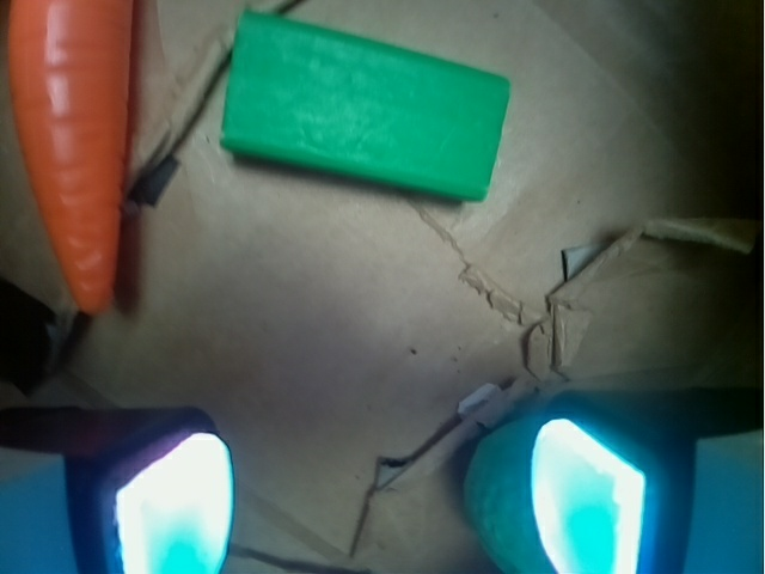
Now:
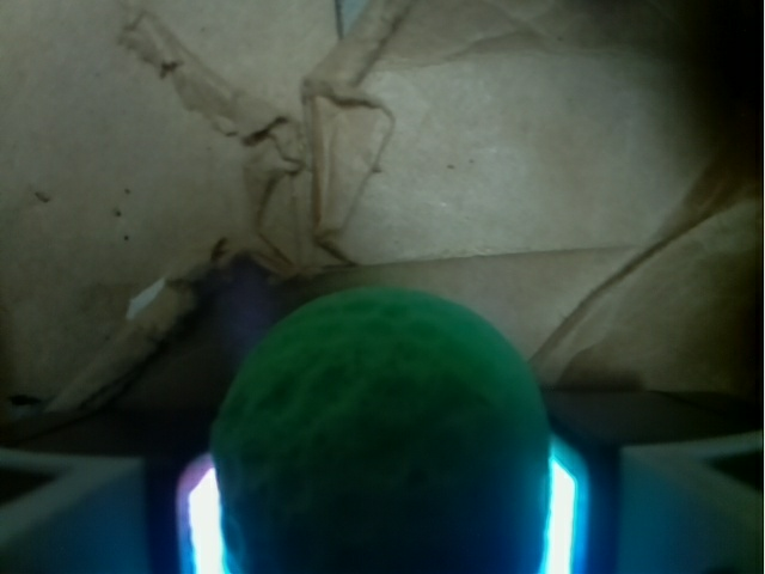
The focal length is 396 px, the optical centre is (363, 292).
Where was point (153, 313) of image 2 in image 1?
[474, 410]
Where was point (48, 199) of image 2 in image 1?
[416, 352]
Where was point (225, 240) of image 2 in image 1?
[511, 371]
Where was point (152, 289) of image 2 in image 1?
[473, 396]
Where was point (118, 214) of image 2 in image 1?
[454, 360]
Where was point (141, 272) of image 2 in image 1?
[464, 388]
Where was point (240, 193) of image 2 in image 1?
[517, 347]
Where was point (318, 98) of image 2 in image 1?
[557, 301]
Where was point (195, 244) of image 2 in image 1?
[493, 373]
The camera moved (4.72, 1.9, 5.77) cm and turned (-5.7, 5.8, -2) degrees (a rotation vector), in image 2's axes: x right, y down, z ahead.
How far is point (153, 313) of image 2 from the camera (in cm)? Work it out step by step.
Same point in image 1: (474, 410)
Lens distortion: small
Without the rotation = (474, 410) rotated by (5.7, -5.8, 2) degrees = (426, 369)
Disparity in x = 426 - 153 = 273 px
Pixels from centre = 426 - 363 = 63 px
Depth = (focal length × move right - pixels from centre × move ahead) / disparity = (396 × 4.72 - 63 × 5.77) / 273 = (1869.12 - 363.51) / 273 = 1505.61 / 273 = 5.5 cm
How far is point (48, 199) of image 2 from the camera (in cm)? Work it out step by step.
Same point in image 1: (416, 352)
Lens distortion: too large to triangulate
Depth ≈ 5.2 cm
